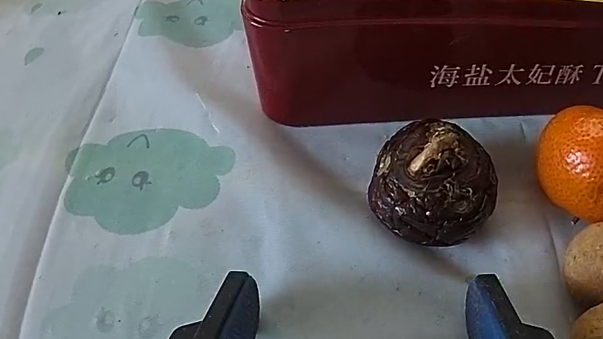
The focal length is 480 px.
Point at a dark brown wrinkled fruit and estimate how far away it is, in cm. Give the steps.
Pixel: (432, 191)
Edge pixels: (384, 144), (481, 225)
Span in the image = √((481 - 384)² + (225 - 144)²) = 126 px
Actual span ≈ 3.6 cm
Depth = focal length · actual span / span in the image = 480 · 3.6 / 126 = 13.7 cm
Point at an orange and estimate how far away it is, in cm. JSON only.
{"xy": [599, 164], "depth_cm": 11.9}
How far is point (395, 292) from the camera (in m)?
0.128
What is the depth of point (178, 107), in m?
0.172
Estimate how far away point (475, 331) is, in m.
0.112
